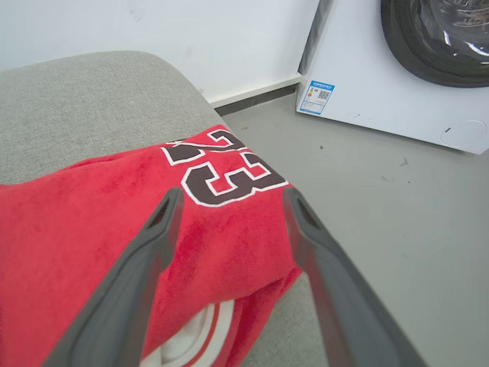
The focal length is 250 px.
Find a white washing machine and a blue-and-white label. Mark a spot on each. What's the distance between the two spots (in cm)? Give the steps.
White washing machine: pixel (414, 76), depth ≈ 71.9 cm
Blue-and-white label: pixel (317, 97), depth ≈ 83.5 cm
Gap in the image plane ≈ 25.6 cm
Depth gap = 83.5 − 71.9 = 11.6 cm
Distance = √(gap in the image plane² + depth gap²) = √(25.6² + 11.6²) = 28.1 cm
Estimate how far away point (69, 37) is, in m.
0.447
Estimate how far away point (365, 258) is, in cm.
60.6
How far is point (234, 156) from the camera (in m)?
0.200
